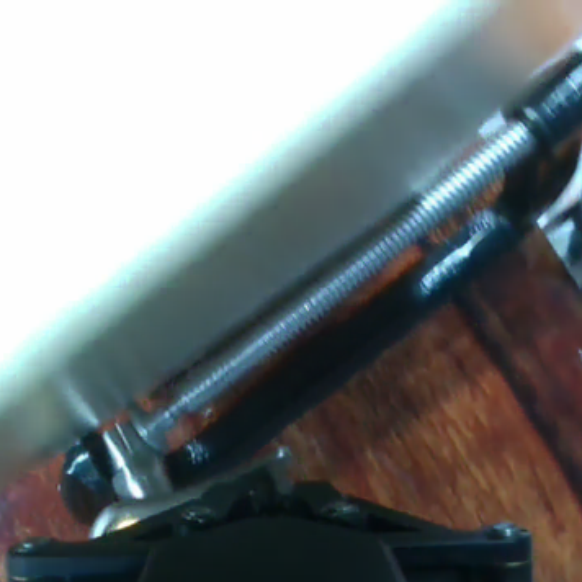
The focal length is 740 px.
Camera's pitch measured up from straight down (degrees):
2 degrees
